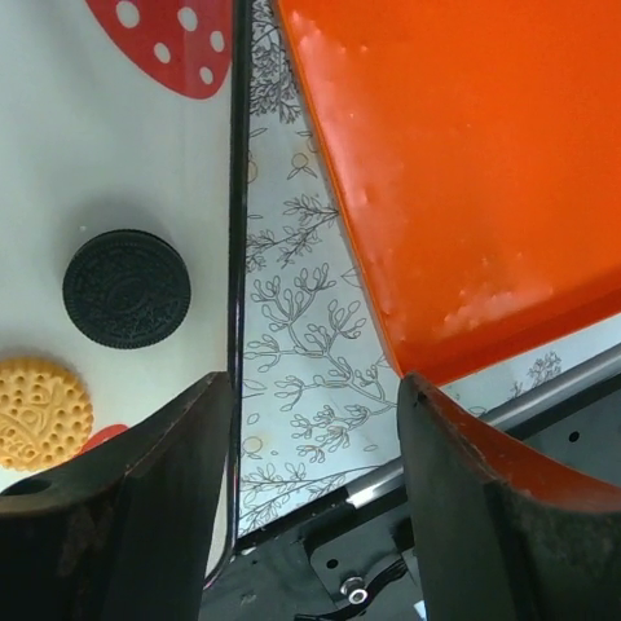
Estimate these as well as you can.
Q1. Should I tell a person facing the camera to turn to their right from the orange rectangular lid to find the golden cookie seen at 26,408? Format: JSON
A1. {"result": "yes"}

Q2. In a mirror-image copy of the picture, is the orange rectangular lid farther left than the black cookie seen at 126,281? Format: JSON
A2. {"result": "yes"}

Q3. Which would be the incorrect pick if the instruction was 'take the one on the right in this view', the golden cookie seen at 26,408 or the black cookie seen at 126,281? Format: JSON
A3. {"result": "the golden cookie"}

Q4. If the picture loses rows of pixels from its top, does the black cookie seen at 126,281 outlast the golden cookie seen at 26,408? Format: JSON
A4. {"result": "no"}

